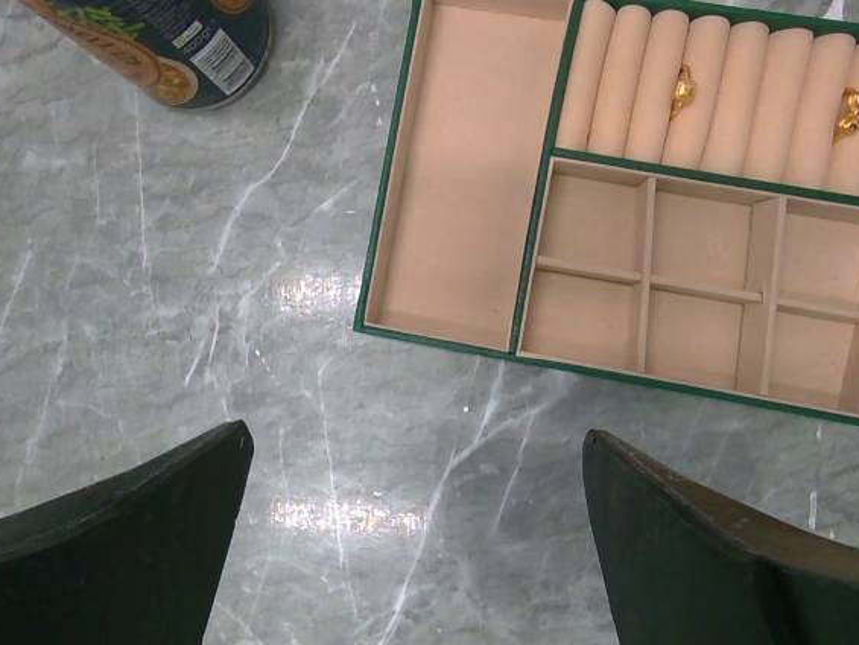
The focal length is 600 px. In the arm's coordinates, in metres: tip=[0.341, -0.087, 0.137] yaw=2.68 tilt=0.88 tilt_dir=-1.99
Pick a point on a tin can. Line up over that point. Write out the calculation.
Tin can: pixel (193, 54)
Going straight down, the gripper lands at: (442, 408)
Gap right in the image ≈ -0.096 m
Gap up in the image ≈ 0.141 m
Image right, in the arm's axes = (cos(yaw), sin(yaw)) = (cos(2.68), sin(2.68)) = (-0.895, 0.445)
Image up, in the arm's axes = (-sin(yaw), cos(yaw)) = (-0.445, -0.895)
Move = gap right × image right + gap up × image up = -0.096 × (-0.895, 0.445) + 0.141 × (-0.445, -0.895) = (0.023, -0.169) m
Goal = tip + move = (0.341, -0.087) + (0.023, -0.169) = (0.364, -0.256) m
Distance to move = √(0.023² + (-0.169)²) = 0.171 m
Lined up before moving (within 0.02 m)? 0.171 ≥ 0.02, so no
